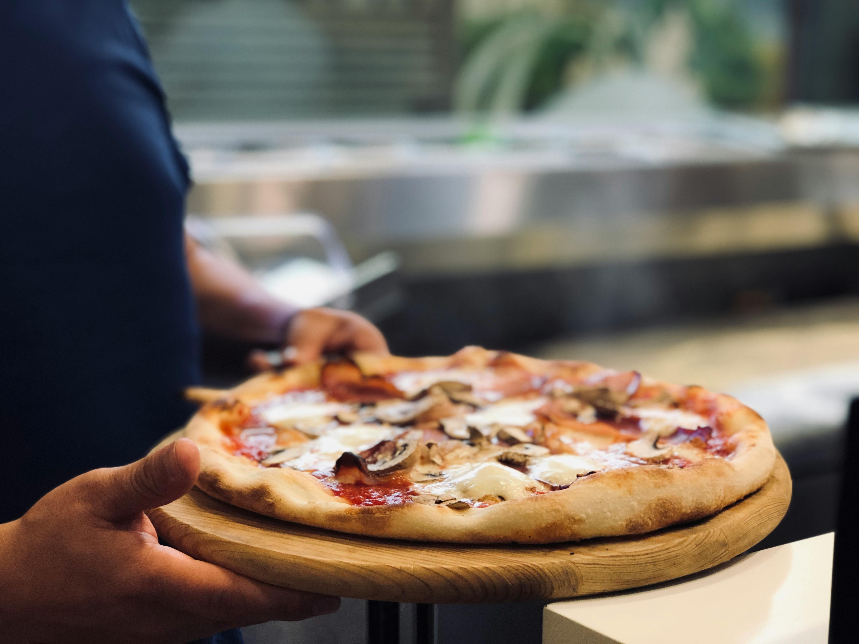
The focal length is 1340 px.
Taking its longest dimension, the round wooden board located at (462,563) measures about twenty-nine centimetres.
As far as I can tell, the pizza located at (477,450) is seventy-four centimetres from the camera.
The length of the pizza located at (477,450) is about thirty-three centimetres.
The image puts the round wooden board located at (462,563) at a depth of sixty-two centimetres.
